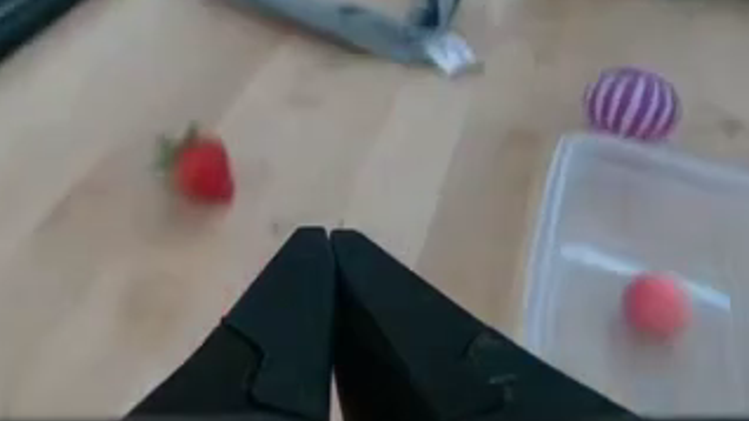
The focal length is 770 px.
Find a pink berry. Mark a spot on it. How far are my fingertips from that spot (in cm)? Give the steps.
Where the fingertips would meet: at (335, 268), depth ≈ 11.0 cm
Pink berry: at (653, 302), depth ≈ 34.7 cm
Ahead = object depth − fingertip depth = 34.7 − 11.0 = 23.7 cm
Right of the fingertips ≈ 16.8 cm
Down from the fingertips ≈ 5.7 cm
Total distance = √(ahead² + right² + down²) = √(23.7² + 16.8² + 5.7²) = 29.6 cm
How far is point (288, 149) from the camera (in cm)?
46.1
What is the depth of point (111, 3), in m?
0.591
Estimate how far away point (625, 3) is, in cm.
62.8
